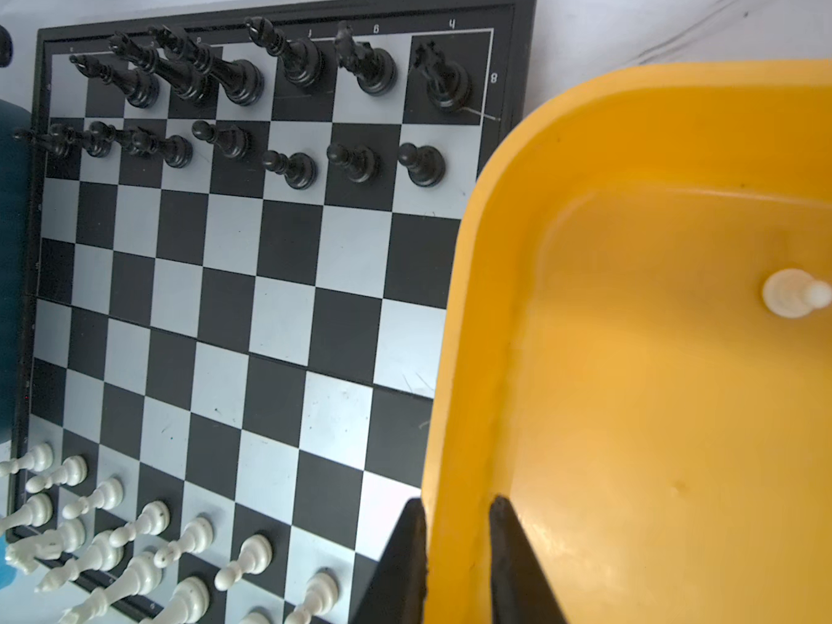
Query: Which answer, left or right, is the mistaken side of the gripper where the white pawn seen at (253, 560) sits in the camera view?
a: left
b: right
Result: b
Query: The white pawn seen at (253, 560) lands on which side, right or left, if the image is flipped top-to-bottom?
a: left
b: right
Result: a
